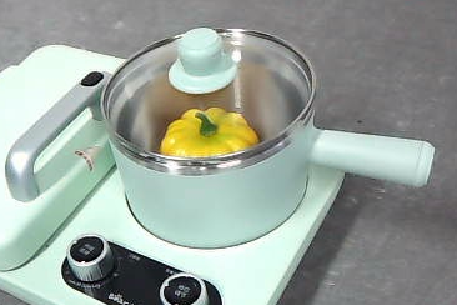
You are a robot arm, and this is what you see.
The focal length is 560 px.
Input: Compute the depth of the steamer in camera coordinates.
1) 39.2 centimetres 2) 65.1 centimetres
Output: 1)
Input: Please estimate the real-world length of the lid, taking its longest visible dimension.
1) 15.3 centimetres 2) 24.8 centimetres
Output: 1)
